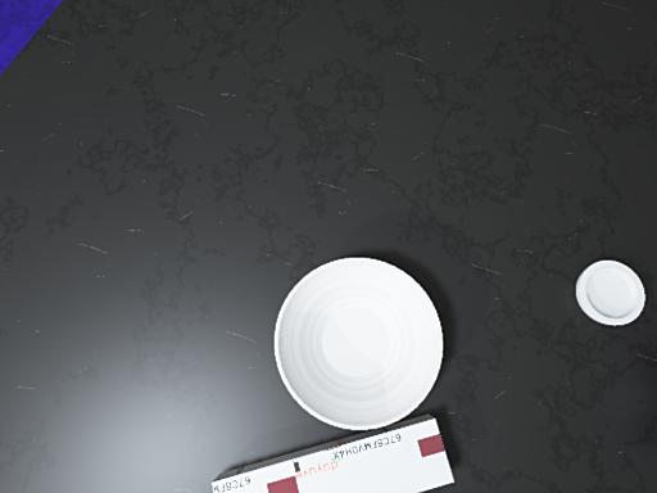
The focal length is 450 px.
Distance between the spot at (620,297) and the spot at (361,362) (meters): 0.223
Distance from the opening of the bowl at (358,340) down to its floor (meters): 0.033
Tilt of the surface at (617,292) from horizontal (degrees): 0
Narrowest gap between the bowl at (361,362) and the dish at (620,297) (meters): 0.127
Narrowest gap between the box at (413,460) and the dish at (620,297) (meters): 0.154
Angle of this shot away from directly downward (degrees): 13
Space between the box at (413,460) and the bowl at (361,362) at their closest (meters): 0.012
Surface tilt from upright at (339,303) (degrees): 50
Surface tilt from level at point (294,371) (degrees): 48
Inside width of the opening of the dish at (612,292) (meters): 0.043
